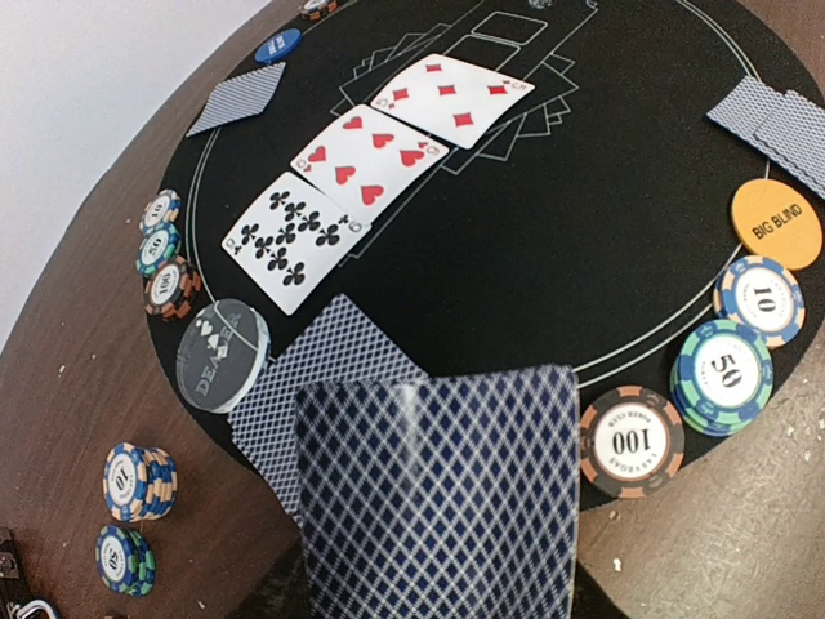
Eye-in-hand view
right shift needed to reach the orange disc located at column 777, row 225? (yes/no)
yes
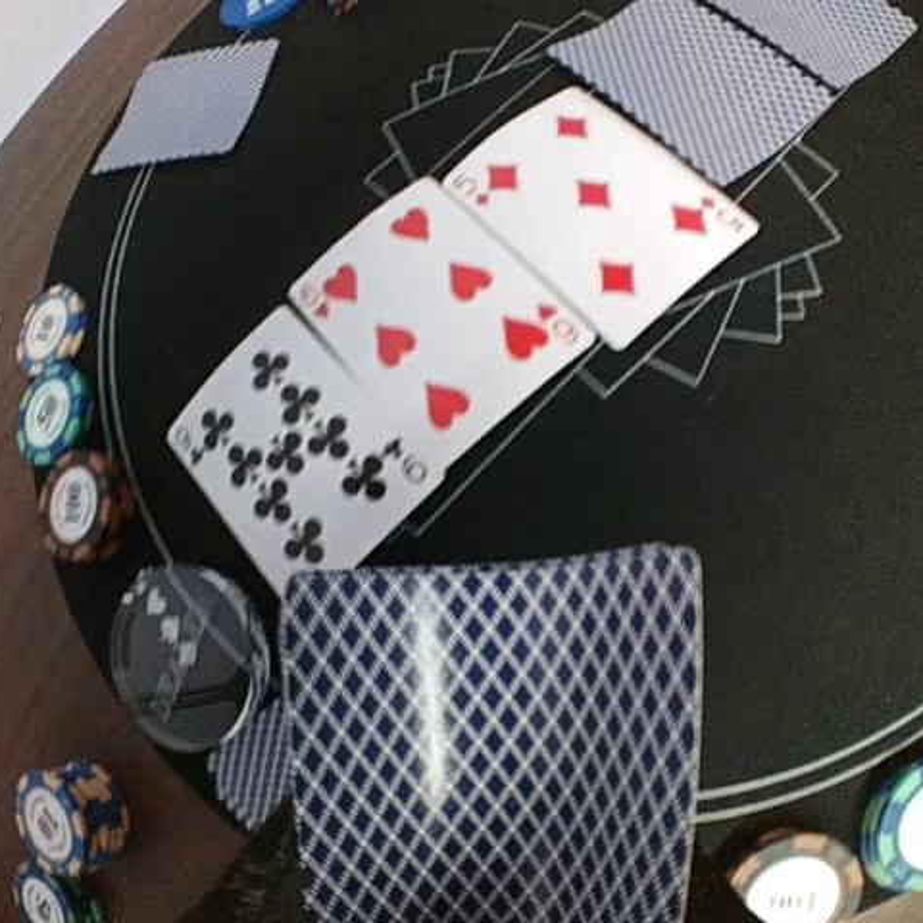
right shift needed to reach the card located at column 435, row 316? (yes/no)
no
